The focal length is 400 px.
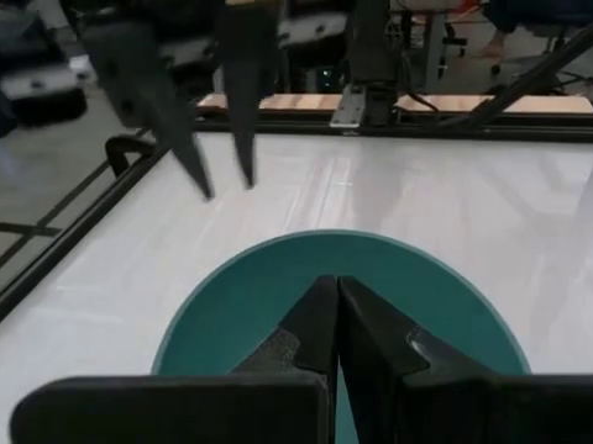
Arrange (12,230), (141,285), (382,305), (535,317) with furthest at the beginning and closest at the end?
1. (12,230)
2. (141,285)
3. (535,317)
4. (382,305)

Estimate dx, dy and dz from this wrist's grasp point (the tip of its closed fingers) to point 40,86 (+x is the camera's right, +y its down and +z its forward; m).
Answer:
(-0.136, -0.086, 0.085)

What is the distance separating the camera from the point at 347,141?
70.2cm

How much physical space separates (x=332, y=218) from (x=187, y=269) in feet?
0.649

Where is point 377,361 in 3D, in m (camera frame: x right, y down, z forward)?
(0.014, 0.024, 0.067)

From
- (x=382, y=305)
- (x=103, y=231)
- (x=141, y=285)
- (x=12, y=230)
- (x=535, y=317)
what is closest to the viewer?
(x=382, y=305)

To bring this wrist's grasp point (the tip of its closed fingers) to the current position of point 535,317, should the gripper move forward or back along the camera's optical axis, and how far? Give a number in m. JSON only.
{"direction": "forward", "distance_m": 0.272}

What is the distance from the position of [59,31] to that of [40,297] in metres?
0.383

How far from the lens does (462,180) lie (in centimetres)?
57.7

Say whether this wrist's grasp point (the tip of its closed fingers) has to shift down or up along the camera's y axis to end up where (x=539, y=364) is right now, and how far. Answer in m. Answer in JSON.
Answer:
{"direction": "down", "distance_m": 0.103}

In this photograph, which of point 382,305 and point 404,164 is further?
point 404,164

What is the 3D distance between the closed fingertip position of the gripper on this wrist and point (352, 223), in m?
0.417

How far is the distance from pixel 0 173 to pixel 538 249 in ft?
8.840

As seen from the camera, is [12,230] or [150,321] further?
[12,230]

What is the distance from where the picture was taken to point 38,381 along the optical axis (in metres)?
0.379

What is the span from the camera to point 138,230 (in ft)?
1.827

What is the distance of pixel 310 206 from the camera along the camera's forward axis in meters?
0.561

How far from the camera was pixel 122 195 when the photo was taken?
0.624 m

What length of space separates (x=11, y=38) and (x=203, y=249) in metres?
0.349

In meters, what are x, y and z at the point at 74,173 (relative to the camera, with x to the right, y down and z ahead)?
(-1.222, -0.269, 2.197)

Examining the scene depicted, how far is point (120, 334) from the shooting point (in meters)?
0.416

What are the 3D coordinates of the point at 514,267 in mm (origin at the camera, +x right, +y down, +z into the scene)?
(239, 49, 435)

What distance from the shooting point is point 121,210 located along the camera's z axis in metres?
0.600

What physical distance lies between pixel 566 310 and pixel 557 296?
1.7 centimetres

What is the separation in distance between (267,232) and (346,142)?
0.262m

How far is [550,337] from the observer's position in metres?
0.362
